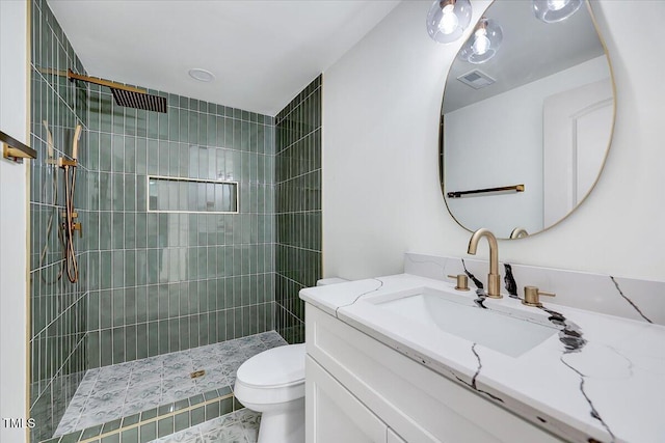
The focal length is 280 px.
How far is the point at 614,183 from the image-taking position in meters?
0.78

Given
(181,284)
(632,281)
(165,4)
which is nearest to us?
(632,281)

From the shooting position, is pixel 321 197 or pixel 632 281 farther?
pixel 321 197

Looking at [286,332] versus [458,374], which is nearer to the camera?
[458,374]

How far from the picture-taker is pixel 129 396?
185 cm

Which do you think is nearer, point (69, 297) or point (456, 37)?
point (456, 37)

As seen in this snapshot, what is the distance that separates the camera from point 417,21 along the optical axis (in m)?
1.35

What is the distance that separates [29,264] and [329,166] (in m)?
1.63

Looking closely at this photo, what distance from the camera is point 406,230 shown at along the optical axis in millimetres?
1393

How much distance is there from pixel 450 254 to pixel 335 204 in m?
0.95

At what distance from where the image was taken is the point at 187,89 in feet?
7.96

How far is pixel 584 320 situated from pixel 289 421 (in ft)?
4.42

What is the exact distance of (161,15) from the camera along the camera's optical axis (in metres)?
1.55

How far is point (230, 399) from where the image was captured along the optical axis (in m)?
1.79

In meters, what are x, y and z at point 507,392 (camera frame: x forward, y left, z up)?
(0.44, -0.27, -0.26)

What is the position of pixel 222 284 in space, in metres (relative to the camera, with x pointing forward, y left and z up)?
(2.71, 1.05, -0.61)

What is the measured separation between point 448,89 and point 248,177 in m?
2.11

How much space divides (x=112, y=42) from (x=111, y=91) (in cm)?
47

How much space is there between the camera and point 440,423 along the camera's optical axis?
56 centimetres

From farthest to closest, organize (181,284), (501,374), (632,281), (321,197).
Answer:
(181,284), (321,197), (632,281), (501,374)

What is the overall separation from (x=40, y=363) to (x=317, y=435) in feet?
4.43

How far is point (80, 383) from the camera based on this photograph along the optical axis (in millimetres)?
1981

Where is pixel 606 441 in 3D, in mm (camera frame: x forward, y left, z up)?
(338, -328, -264)
